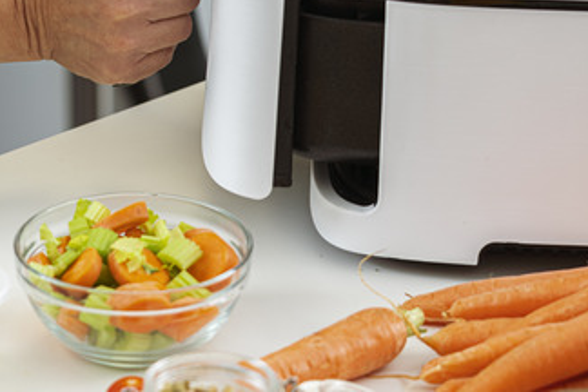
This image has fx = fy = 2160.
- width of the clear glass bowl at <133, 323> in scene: 11 cm
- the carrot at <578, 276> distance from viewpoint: 109 cm
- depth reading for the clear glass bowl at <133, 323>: 105 cm
